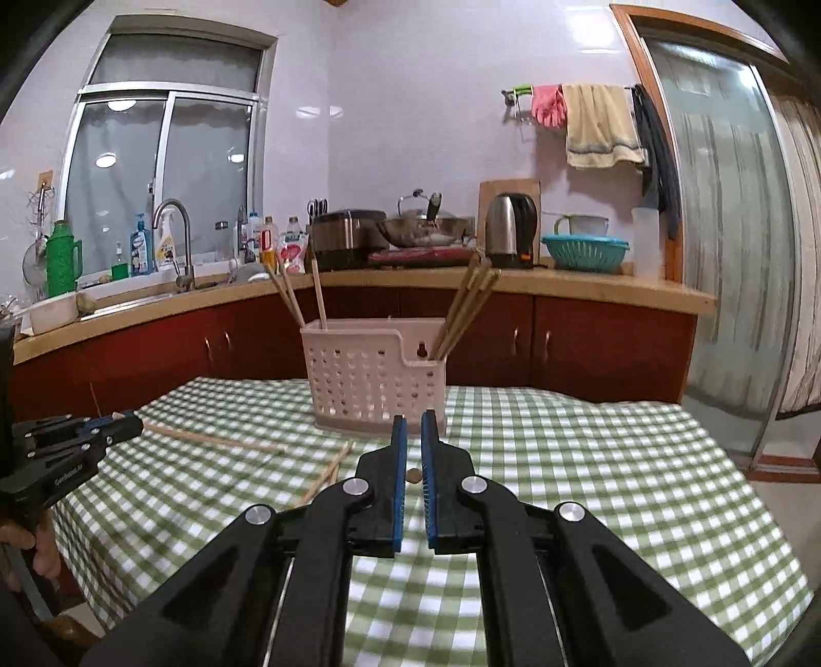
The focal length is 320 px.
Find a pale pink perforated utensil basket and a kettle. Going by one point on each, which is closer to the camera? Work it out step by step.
Pale pink perforated utensil basket: at (369, 373), depth ≈ 38.6 cm
Kettle: at (511, 221), depth ≈ 82.4 cm
Compare the depths: 38.6 < 82.4
Closer: pale pink perforated utensil basket
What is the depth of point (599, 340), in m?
0.581
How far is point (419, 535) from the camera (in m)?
0.245
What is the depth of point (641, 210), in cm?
67.9
